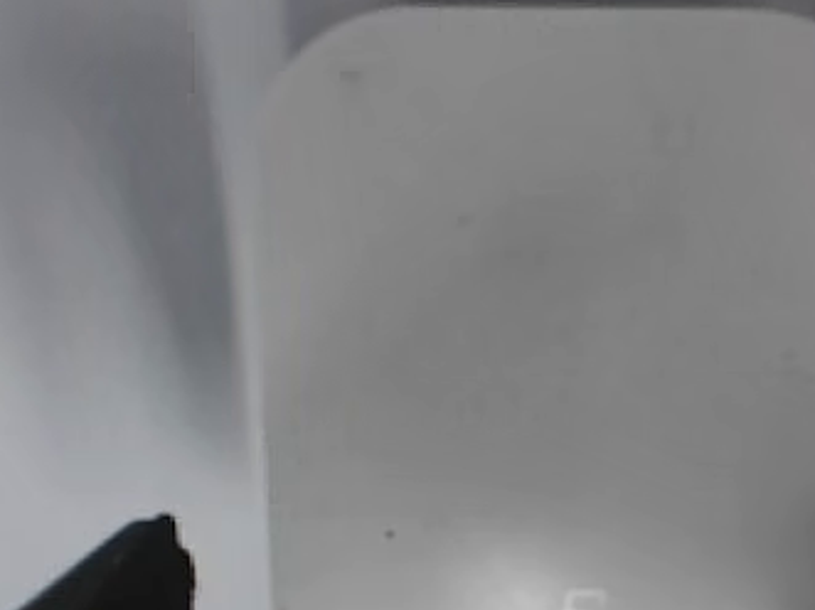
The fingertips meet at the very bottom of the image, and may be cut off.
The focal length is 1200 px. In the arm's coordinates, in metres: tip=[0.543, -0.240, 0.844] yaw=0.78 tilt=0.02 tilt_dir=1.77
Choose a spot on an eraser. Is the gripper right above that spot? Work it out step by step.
Eraser: at (565, 335)
Spot straight below the gripper: (528, 561)
Offset right in the image ≈ 0.004 m
Offset up in the image ≈ 0.024 m
Image right, in the arm's axes = (cos(yaw), sin(yaw)) = (cos(0.78), sin(0.78)) = (0.711, 0.703)
Image up, in the arm's axes = (-sin(yaw), cos(yaw)) = (-0.703, 0.711)
Move = offset right × image right + offset up × image up = 0.004 × (0.711, 0.703) + 0.024 × (-0.703, 0.711) = (-0.014, 0.020) m
New position = tip + move = (0.543, -0.240) + (-0.014, 0.020) = (0.529, -0.220) m
Distance to move = √((-0.014)² + 0.020²) = 0.024 m
Lined up (within 0.02 m)? 0.024 ≥ 0.02, so no
